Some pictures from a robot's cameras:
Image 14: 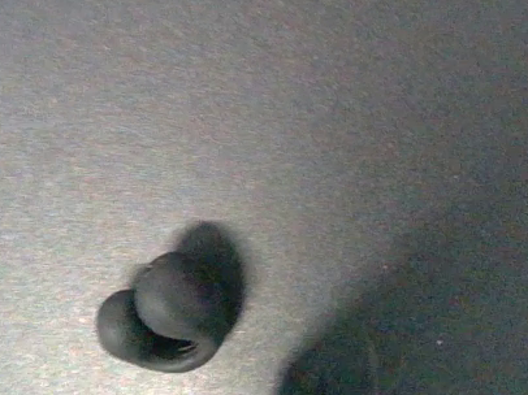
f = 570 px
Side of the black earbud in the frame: left.
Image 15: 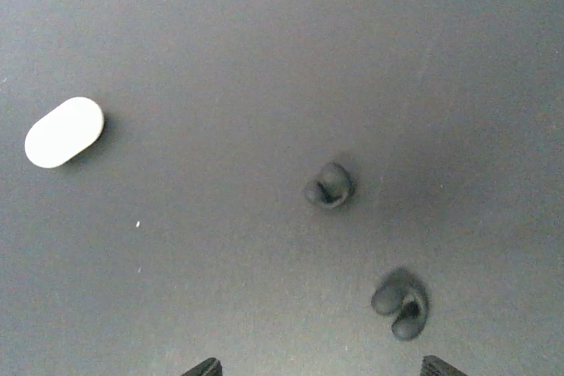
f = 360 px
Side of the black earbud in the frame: right.
